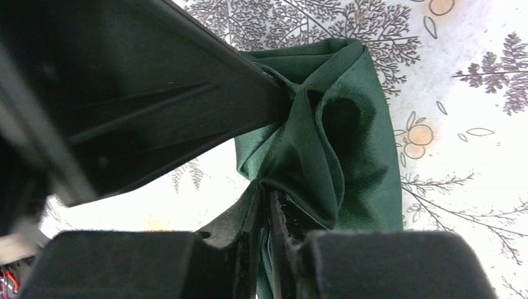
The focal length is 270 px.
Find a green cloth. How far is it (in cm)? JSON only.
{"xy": [321, 157], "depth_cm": 11.1}
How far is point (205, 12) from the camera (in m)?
0.142
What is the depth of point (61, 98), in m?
0.070
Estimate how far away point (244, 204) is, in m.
0.106
